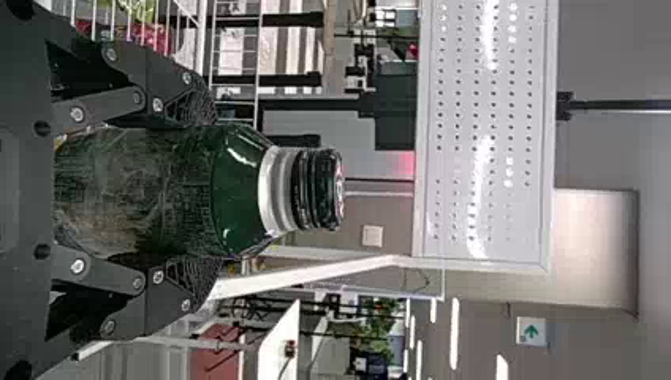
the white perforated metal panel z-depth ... 48.6cm
